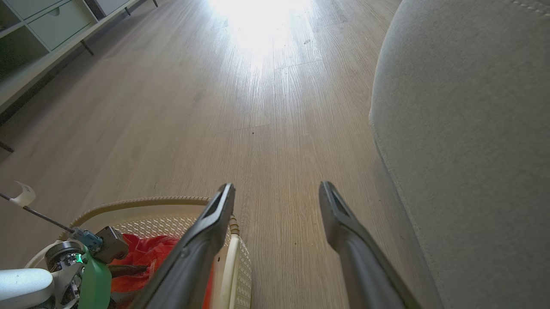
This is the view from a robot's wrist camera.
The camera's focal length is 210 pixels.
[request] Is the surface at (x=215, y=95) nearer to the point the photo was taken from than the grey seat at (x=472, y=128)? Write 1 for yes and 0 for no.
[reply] 0
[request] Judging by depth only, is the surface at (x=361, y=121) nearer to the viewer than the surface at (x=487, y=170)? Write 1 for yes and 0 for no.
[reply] 0
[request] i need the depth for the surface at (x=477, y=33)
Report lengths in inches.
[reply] 5.8
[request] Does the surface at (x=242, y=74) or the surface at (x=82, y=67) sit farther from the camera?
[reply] surface at (x=82, y=67)
